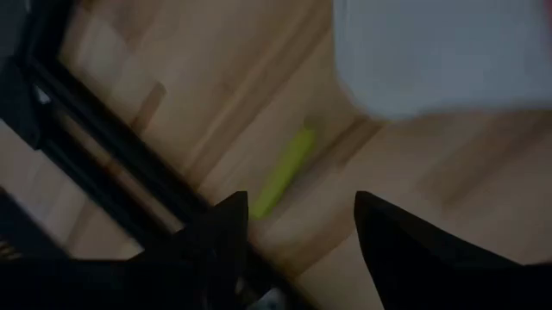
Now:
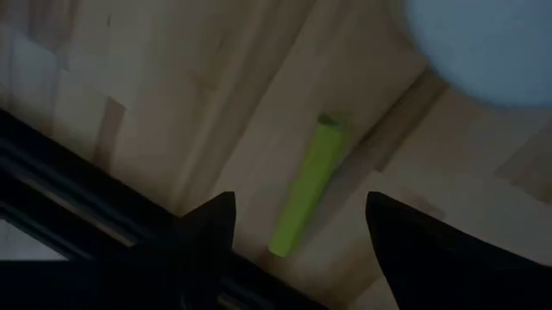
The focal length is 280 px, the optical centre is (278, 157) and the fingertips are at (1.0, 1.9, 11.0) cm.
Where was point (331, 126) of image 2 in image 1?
[309, 129]
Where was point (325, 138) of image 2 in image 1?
[303, 136]
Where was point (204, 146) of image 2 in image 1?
[218, 130]
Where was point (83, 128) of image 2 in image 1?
[130, 100]
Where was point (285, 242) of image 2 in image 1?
[263, 208]
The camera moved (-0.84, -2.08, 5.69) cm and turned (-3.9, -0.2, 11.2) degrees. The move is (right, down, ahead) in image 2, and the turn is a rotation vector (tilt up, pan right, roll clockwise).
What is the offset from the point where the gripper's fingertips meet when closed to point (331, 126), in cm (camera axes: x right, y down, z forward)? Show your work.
In image 1: (309, 129)
Lens distortion: small
Without the rotation = (309, 129) rotated by (3.9, 0.2, -11.2) degrees = (302, 104)
Parallax in x = 302 - 331 = -29 px
Pixels from centre = 302 - 278 = 24 px
Depth = (focal length * move right - pixels from centre * move ahead) / parallax = (280 * (-0.84) - 24 * 5.69) / (-29) = (-235.2 - 136.56) / (-29) = -371.76 / (-29) = 12.8 cm
Right of the camera = (x - centre x) * depth / focal length = (331 - 278) * 12.8 / 280 = 2.4 cm
Down from the camera = (y - centre y) * depth / focal length = (126 - 157) * 12.8 / 280 = -1.4 cm
Offset = (right, down, depth) - fingertips = (2.4, -1.4, 12.8) - (1.0, 1.9, 11.0) = (1.4, -3.3, 1.8) cm
Is that point where the fingertips would close? no
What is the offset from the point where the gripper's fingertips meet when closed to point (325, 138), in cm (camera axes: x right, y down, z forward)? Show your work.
In image 1: (303, 136)
Lens distortion: small
Without the rotation = (303, 136) rotated by (3.9, 0.2, -11.2) degrees = (298, 112)
Parallax in x = 298 - 325 = -27 px
Pixels from centre = 298 - 278 = 20 px
Depth = (focal length * move right - pixels from centre * move ahead) / parallax = (280 * (-0.84) - 20 * 5.69) / (-27) = (-235.2 - 113.8) / (-27) = -349 / (-27) = 12.9 cm
Right of the camera = (x - centre x) * depth / focal length = (325 - 278) * 12.9 / 280 = 2.2 cm
Down from the camera = (y - centre y) * depth / focal length = (138 - 157) * 12.9 / 280 = -0.9 cm
Offset = (right, down, depth) - fingertips = (2.2, -0.9, 12.9) - (1.0, 1.9, 11.0) = (1.2, -2.8, 1.9) cm
Is that point where the fingertips would close? no
